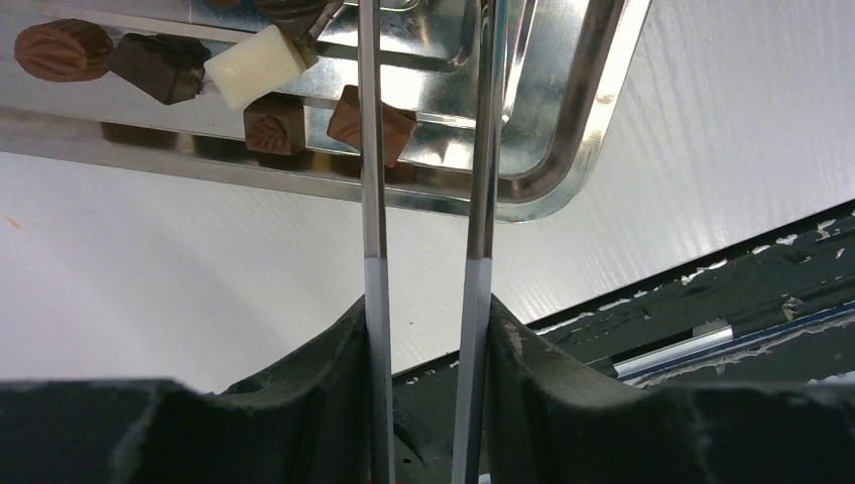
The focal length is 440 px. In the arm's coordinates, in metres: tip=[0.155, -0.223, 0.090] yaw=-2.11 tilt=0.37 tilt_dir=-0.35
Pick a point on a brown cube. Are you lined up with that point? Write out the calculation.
Brown cube: at (396, 133)
Where the gripper would land: (440, 208)
Offset right in the image: about -0.018 m
Offset up in the image: about 0.038 m
Image right, in the arm's axes = (cos(yaw), sin(yaw)) = (cos(-2.11), sin(-2.11)) = (-0.513, -0.858)
Image up, in the arm's axes = (-sin(yaw), cos(yaw)) = (0.858, -0.513)
Move = offset right * image right + offset up * image up = -0.018 * (-0.513, -0.858) + 0.038 * (0.858, -0.513) = (0.042, -0.004) m
New position = tip + move = (0.155, -0.223) + (0.042, -0.004) = (0.197, -0.227) m
Length of the move = sqrt(0.042^2 + (-0.004)^2) = 0.042 m
Lined up (within 0.02 m)? 0.042 >= 0.02, so no
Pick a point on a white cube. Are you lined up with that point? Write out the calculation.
White cube: at (254, 66)
Where the gripper would land: (440, 208)
Offset right in the image: about -0.073 m
Offset up in the image: about 0.066 m
Image right, in the arm's axes = (cos(yaw), sin(yaw)) = (cos(-2.11), sin(-2.11)) = (-0.513, -0.858)
Image up, in the arm's axes = (-sin(yaw), cos(yaw)) = (0.858, -0.513)
Move = offset right * image right + offset up * image up = -0.073 * (-0.513, -0.858) + 0.066 * (0.858, -0.513) = (0.094, 0.029) m
New position = tip + move = (0.155, -0.223) + (0.094, 0.029) = (0.249, -0.194) m
Length of the move = sqrt(0.094^2 + 0.029^2) = 0.098 m
Lined up (within 0.02 m)? 0.098 >= 0.02, so no
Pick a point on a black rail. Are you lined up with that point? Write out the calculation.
Black rail: at (726, 292)
Where the gripper would land: (440, 208)
Offset right in the image: about 0.158 m
Offset up in the image: about -0.054 m
Image right, in the arm's axes = (cos(yaw), sin(yaw)) = (cos(-2.11), sin(-2.11)) = (-0.513, -0.858)
Image up, in the arm's axes = (-sin(yaw), cos(yaw)) = (0.858, -0.513)
Move = offset right * image right + offset up * image up = 0.158 * (-0.513, -0.858) + (-0.054) * (0.858, -0.513) = (-0.127, -0.108) m
New position = tip + move = (0.155, -0.223) + (-0.127, -0.108) = (0.028, -0.331) m
Length of the move = sqrt((-0.127)^2 + (-0.108)^2) = 0.167 m
Lined up (within 0.02 m)? 0.167 >= 0.02, so no
